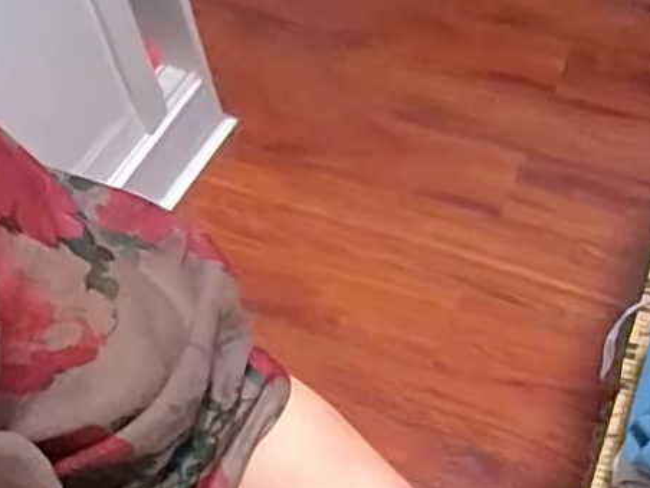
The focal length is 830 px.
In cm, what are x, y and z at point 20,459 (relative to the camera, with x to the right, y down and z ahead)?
(-8.3, 6.0, 23.8)

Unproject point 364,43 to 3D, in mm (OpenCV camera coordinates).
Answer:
(84, -379, 1665)

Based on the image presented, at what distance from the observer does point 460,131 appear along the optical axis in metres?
1.441

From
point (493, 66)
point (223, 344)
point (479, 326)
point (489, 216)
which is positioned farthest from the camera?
point (493, 66)

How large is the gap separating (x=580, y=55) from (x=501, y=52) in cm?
15.0

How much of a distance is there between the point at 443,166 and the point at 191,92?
16.41 inches

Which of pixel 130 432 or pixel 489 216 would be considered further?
pixel 489 216

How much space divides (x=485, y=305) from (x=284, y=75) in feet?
2.201

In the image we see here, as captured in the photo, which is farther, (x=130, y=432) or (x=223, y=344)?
(x=223, y=344)

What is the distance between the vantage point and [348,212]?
1323 mm

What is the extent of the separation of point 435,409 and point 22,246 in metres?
0.854

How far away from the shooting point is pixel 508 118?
1.452 meters

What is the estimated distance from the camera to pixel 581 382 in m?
1.068

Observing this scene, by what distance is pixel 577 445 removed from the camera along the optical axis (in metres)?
1.010

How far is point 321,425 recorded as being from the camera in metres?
0.350

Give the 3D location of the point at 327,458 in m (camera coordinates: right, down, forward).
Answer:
(0.001, 0.089, 0.340)

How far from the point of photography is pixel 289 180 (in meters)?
1.401

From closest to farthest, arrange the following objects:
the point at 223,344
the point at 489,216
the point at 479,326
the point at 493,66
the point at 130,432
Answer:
the point at 130,432, the point at 223,344, the point at 479,326, the point at 489,216, the point at 493,66

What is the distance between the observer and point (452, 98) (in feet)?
4.937

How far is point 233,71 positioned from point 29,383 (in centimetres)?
141.9

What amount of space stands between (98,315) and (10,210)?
0.041 meters

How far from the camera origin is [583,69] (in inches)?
60.54
